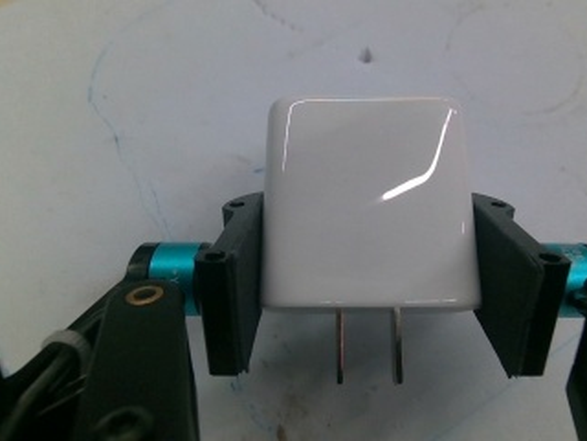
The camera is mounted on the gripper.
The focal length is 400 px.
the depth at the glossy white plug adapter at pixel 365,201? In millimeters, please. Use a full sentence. From the lens, the glossy white plug adapter at pixel 365,201 is about 87 mm away.
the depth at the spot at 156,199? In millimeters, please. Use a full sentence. From the lens, the spot at 156,199 is about 132 mm away.
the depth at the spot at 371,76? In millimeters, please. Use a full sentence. From the lens, the spot at 371,76 is about 142 mm away.
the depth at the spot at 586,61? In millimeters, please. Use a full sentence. From the lens, the spot at 586,61 is about 136 mm away.
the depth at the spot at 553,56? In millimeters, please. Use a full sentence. From the lens, the spot at 553,56 is about 138 mm away.
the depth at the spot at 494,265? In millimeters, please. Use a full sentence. From the lens, the spot at 494,265 is about 80 mm away.
